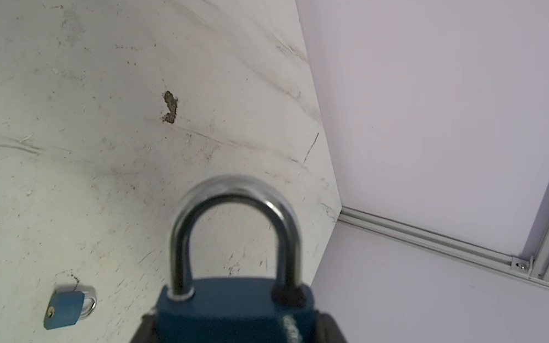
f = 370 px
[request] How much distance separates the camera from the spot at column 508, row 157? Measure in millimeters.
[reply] Close to 625 mm.
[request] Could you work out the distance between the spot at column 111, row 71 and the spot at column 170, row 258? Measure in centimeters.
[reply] It's about 24.8 cm.
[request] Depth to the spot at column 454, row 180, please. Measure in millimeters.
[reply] Looks like 720 mm.
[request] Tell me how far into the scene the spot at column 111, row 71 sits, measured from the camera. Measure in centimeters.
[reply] 29.0 cm from the camera.
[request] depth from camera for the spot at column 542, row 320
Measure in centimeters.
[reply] The spot at column 542, row 320 sits about 76.6 cm away.
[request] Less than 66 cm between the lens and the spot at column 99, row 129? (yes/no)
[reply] Yes
